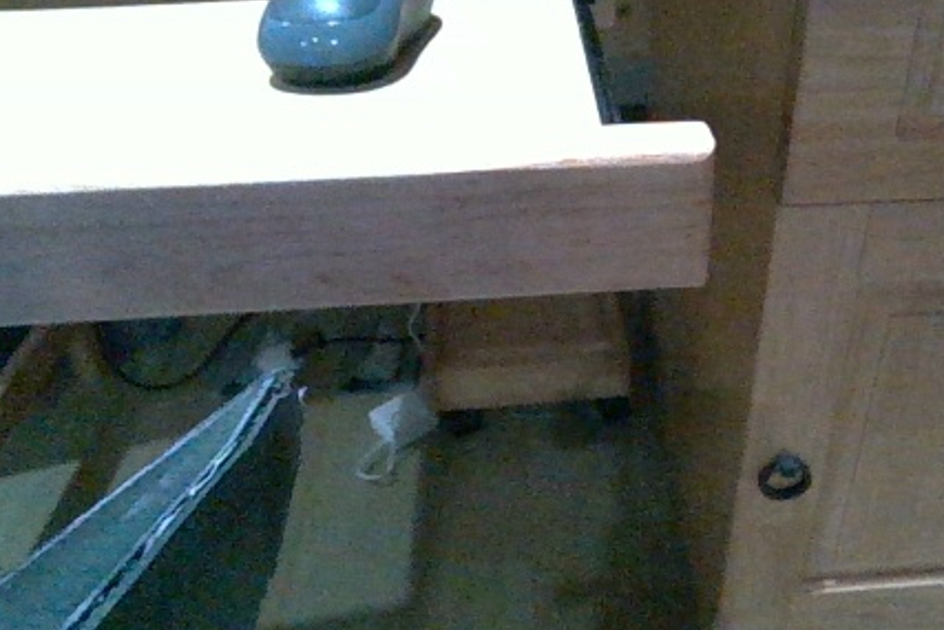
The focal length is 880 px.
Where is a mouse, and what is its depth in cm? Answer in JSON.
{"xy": [343, 16], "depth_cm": 32.9}
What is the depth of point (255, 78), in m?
0.34
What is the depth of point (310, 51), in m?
0.32
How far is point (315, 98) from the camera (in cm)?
32.3
